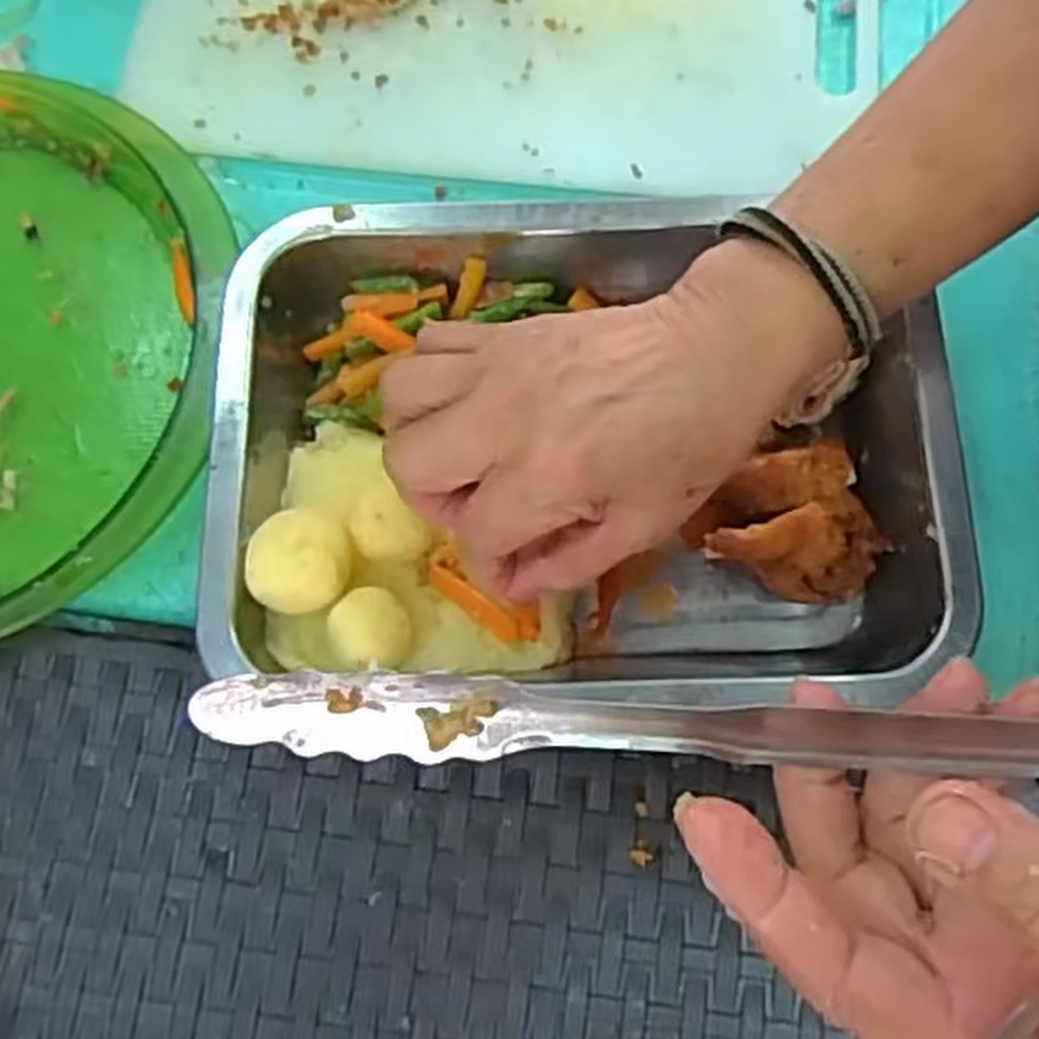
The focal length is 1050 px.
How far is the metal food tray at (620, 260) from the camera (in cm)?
38.8
